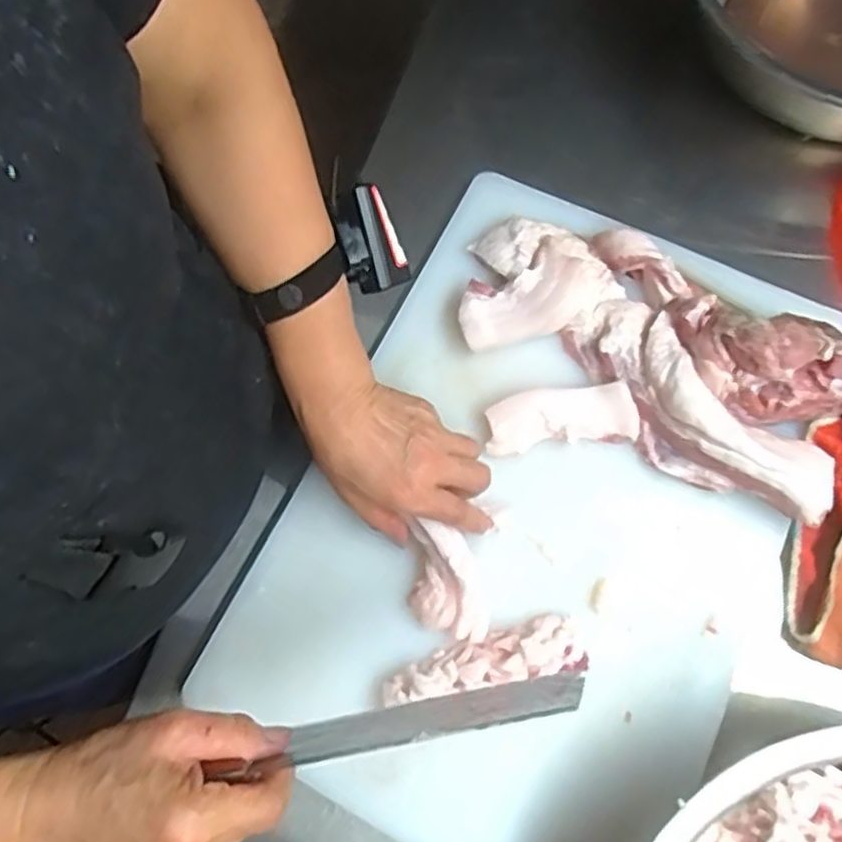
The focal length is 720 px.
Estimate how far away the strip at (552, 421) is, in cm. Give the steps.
Edges: (488, 427), (638, 410)
Real span ≈ 11.3 cm
Span in the image = √((638 - 488)² + (427 - 410)²) = 151 px
Distance from the camera = focal length × real span / span in the image = 720 × 11.3 / 151 = 53.9 cm
